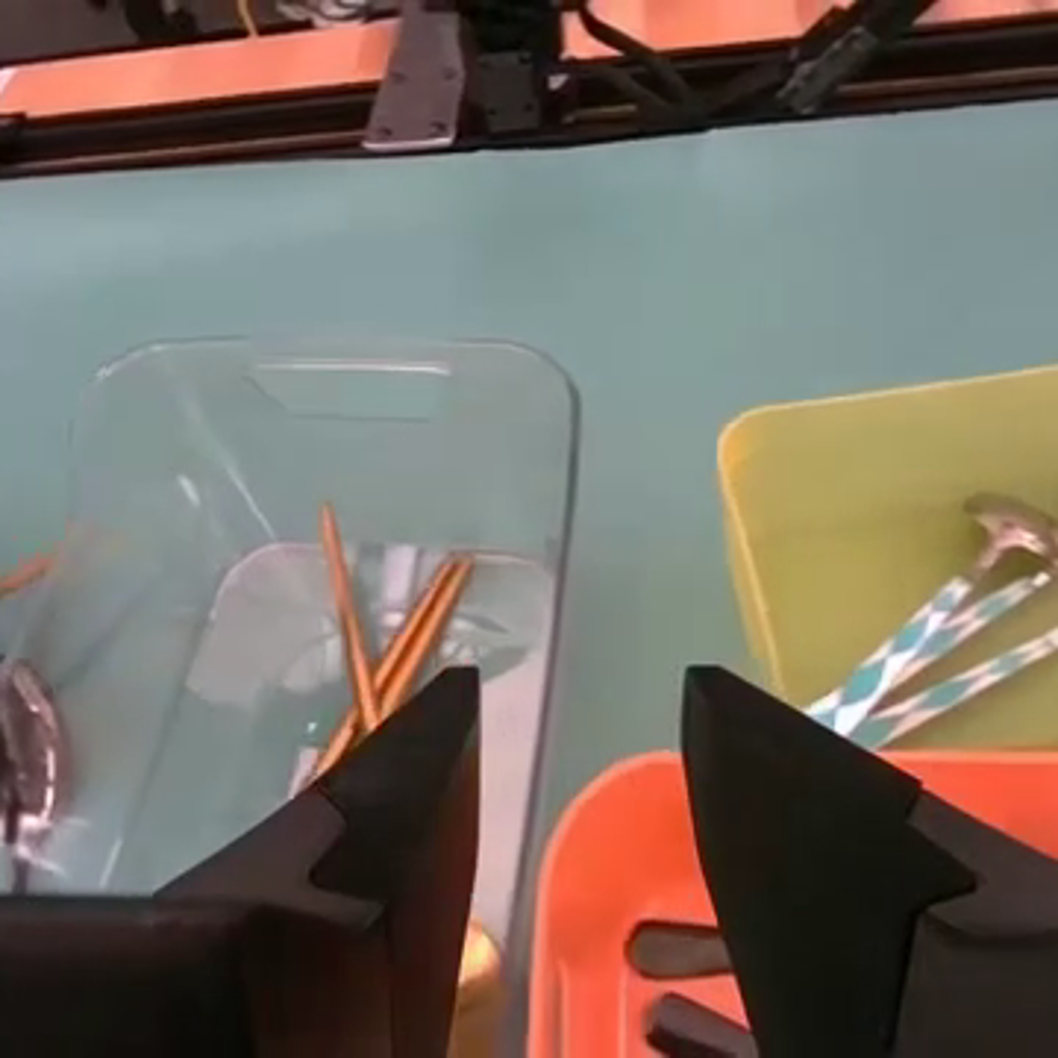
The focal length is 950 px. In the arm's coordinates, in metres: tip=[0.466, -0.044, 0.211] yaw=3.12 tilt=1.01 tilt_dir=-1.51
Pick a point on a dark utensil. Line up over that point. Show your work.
Dark utensil: pixel (674, 950)
Where the gripper would land: (626, 1044)
Gap right in the image ≈ 0.016 m
Gap up in the image ≈ 0.024 m
Image right, in the arm's axes = (cos(yaw), sin(yaw)) = (cos(3.12), sin(3.12)) = (-1.000, 0.022)
Image up, in the arm's axes = (-sin(yaw), cos(yaw)) = (-0.022, -1.000)
Move = gap right * image right + gap up * image up = 0.016 * (-1.000, 0.022) + 0.024 * (-0.022, -1.000) = (-0.017, -0.024) m
Target = tip + move = (0.466, -0.044) + (-0.017, -0.024) = (0.449, -0.068) m
Length of the move = sqrt((-0.017)^2 + (-0.024)^2) = 0.029 m
Lined up before moving (within 0.02 m)? 0.029 >= 0.02, so no
